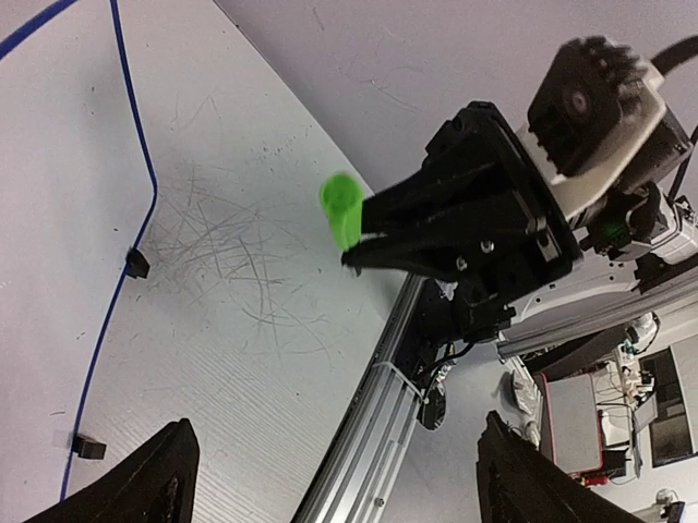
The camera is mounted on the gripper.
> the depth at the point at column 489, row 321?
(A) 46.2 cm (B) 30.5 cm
(A) 46.2 cm
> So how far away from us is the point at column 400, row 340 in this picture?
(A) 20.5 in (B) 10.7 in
(A) 20.5 in
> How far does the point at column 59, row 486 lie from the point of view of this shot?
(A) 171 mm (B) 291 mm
(A) 171 mm
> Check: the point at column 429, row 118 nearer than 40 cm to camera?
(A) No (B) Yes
(A) No
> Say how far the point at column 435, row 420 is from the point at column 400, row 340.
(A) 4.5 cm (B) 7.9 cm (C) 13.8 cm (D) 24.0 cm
(C) 13.8 cm
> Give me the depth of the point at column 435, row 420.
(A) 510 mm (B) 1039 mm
(A) 510 mm
